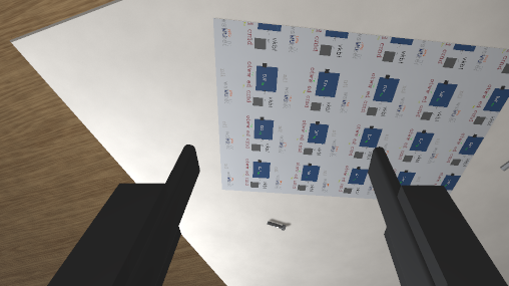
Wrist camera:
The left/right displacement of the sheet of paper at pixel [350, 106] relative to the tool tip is 6.5 centimeters right.
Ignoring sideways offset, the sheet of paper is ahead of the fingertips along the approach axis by 14.5 centimeters.
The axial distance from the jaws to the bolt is 13.9 centimeters.
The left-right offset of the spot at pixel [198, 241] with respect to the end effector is 13.5 centimeters left.
